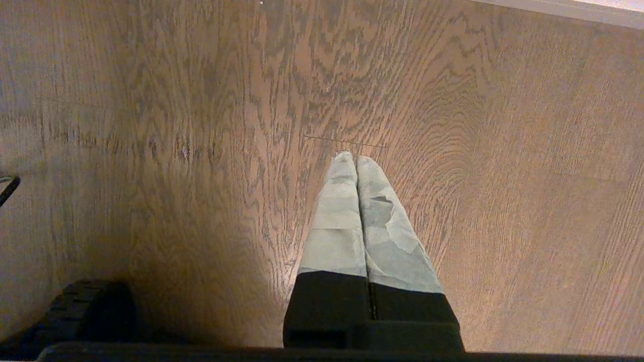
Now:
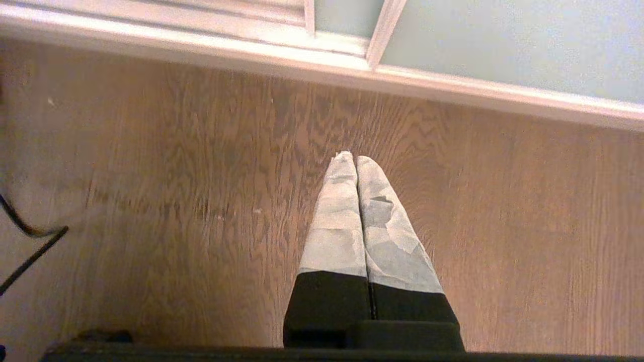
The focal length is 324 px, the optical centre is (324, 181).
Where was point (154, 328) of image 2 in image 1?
[148, 274]
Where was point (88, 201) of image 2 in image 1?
[44, 138]
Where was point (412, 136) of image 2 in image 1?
[449, 55]
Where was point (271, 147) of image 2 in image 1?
[263, 70]
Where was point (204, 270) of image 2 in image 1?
[193, 217]
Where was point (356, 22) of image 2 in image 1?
out of view
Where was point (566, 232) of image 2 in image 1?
[620, 180]
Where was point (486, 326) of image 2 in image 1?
[503, 276]
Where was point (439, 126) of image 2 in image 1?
[488, 41]
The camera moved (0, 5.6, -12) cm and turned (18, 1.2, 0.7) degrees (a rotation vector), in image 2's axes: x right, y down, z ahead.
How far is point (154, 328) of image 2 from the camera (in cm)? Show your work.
Match in image 1: (148, 274)
Lens distortion: small
With the camera's turn undone = (148, 274) rotated by (-18, -1.2, -0.7) degrees = (112, 405)
Disparity in y = 405 − 328 = 77 px
Pixels from centre = 405 − 181 = 224 px
Depth = (focal length × move down − pixels from centre × move ahead) ÷ disparity = (324 × 5.6 − 224 × (-12)) ÷ 77 = (1814.4 − (-2688)) ÷ 77 = 4502.4 ÷ 77 = 58.5 cm
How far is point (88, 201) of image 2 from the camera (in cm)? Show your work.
Match in image 1: (44, 138)
Lens distortion: small
With the camera's turn undone = (44, 138) rotated by (-18, -1.2, -0.7) degrees = (29, 244)
Disparity in x = 29 − 88 = -59 px
Pixels from centre = 29 − 324 = -295 px
Depth = (focal length × move right − pixels from centre × move ahead) ÷ disparity = (324 × 0 − (-295) × (-12)) ÷ (-59) = (0 − 3540) ÷ (-59) = -3540 ÷ (-59) = 60.0 cm
